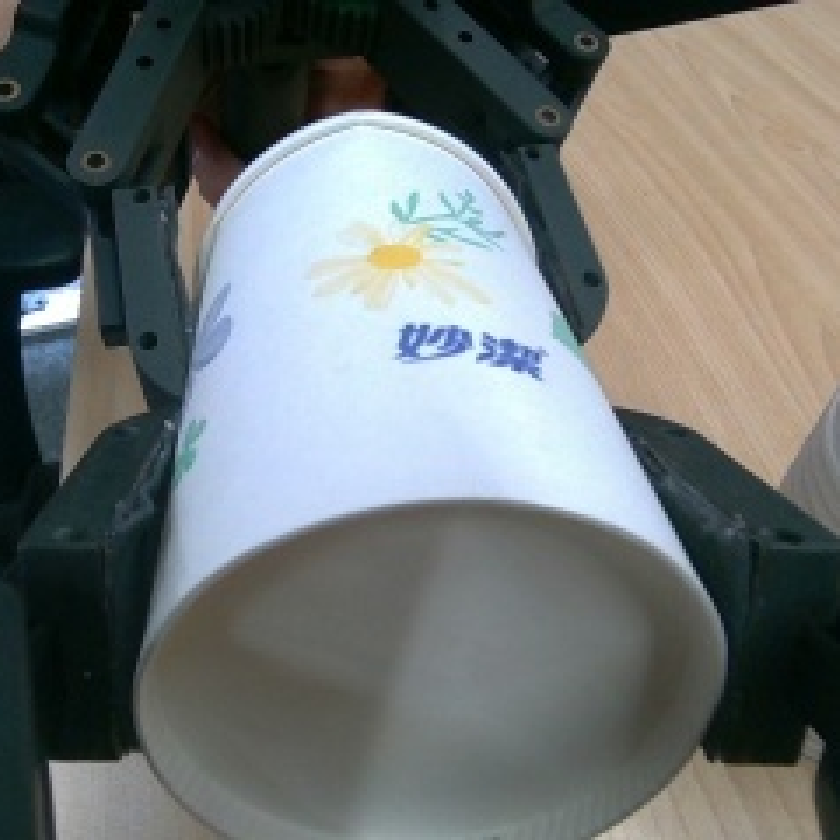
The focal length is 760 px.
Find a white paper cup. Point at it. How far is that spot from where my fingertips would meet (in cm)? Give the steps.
Where the fingertips would meet: at (384, 463), depth ~ 11.2 cm
White paper cup: at (432, 659), depth ~ 7.4 cm
Forward = object depth - fingertip depth = 7.4 - 11.2 = -3.8 cm
Right of the fingertips ~ 0.2 cm
Down from the fingertips ~ 1.7 cm
Straight-line distance = sqrt(forward**2 + right**2 + down**2) = sqrt((-3.8)**2 + 0.2**2 + 1.7**2) = 4.2 cm
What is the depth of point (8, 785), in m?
0.048
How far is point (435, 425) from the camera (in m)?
0.066
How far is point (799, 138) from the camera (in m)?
0.418
